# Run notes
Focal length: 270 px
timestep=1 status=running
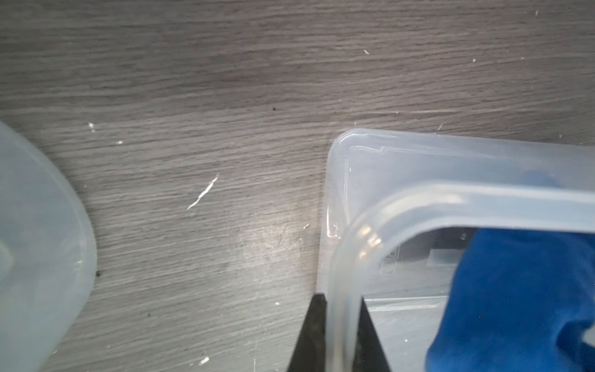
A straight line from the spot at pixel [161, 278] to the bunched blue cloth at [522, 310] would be 0.184 meters long.
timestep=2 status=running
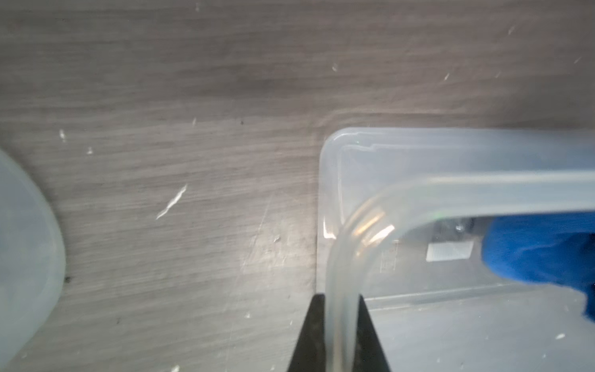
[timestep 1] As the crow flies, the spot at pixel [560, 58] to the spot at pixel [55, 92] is 0.269 meters.
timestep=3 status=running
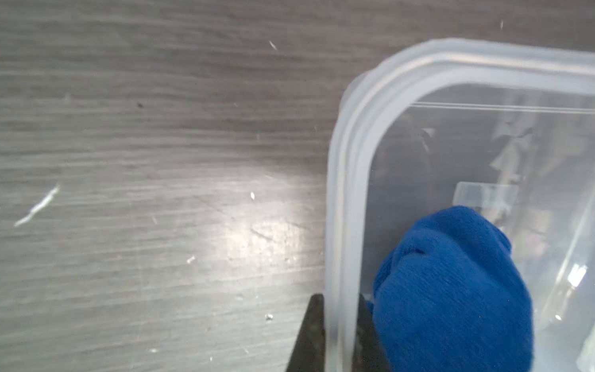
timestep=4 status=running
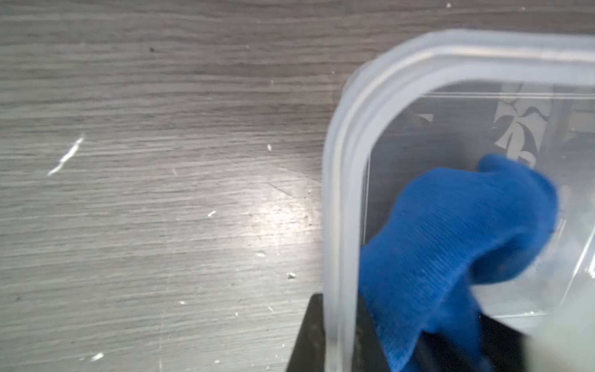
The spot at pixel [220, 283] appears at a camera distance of 0.153 meters.
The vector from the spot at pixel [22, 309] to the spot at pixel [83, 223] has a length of 0.061 meters.
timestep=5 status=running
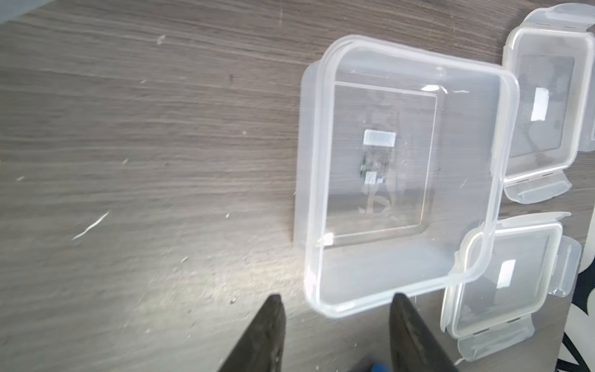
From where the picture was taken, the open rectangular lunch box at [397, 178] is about 0.261 meters away.
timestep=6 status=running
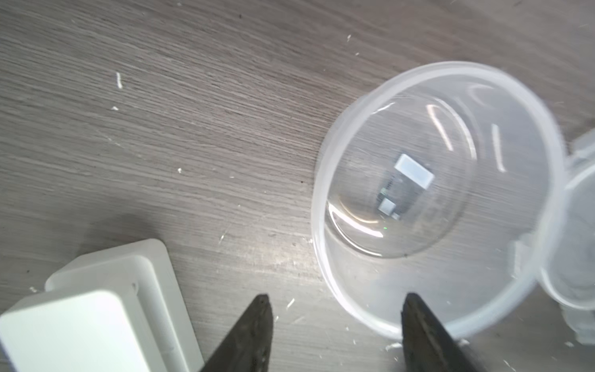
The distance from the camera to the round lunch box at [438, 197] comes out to 0.223 meters.
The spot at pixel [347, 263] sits 0.235 meters from the camera.
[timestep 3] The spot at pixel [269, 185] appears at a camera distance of 0.126 meters.
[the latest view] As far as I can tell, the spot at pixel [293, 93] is 0.196 meters from the camera.
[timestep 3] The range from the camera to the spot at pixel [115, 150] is 0.115 meters.
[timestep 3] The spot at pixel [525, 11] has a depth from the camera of 0.103 meters.
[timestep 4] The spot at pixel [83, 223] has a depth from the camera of 0.136 meters.
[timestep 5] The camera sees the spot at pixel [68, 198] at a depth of 0.189 meters.
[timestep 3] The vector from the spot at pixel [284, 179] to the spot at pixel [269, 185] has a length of 0.007 meters.
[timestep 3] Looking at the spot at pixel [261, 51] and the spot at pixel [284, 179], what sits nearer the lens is the spot at pixel [261, 51].
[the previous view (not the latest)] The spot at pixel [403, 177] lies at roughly 0.262 meters from the camera.
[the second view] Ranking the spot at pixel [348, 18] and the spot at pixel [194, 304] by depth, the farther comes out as the spot at pixel [194, 304].
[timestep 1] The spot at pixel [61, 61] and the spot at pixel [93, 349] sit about 0.153 meters from each other.
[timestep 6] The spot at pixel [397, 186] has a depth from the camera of 0.219 meters.
